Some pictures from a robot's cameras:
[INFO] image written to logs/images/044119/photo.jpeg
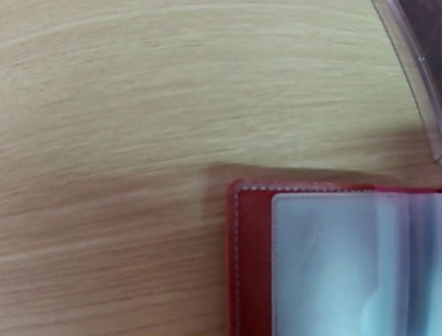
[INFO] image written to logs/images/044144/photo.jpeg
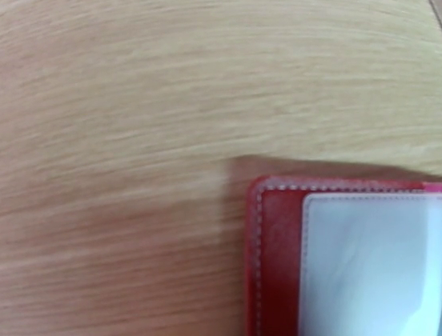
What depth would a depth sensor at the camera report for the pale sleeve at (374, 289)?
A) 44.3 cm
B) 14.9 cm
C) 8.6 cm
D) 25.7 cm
C)
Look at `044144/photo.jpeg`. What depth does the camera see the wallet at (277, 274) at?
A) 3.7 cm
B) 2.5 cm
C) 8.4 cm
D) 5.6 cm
C)
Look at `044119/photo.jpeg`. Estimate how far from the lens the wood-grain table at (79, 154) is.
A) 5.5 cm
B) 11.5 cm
B)
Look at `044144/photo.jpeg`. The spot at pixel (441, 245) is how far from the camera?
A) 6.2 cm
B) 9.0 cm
B)
